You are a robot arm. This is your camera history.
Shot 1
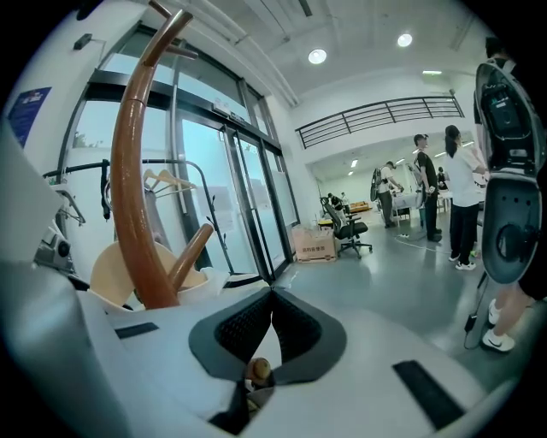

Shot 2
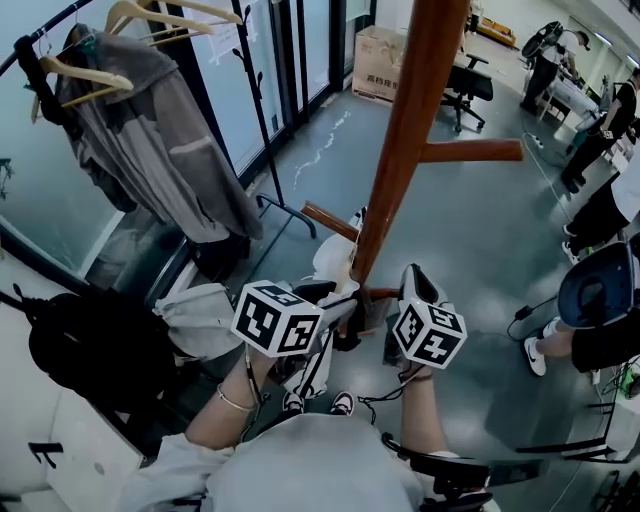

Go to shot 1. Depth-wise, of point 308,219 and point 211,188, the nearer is point 211,188.
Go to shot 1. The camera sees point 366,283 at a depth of 1.29 metres.
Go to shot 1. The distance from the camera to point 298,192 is 3.13 metres.
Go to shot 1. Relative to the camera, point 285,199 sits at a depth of 2.82 metres.
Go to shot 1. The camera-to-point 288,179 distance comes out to 3.15 metres.
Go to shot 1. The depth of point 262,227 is 1.91 metres.
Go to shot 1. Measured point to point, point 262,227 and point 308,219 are 1.58 metres apart.
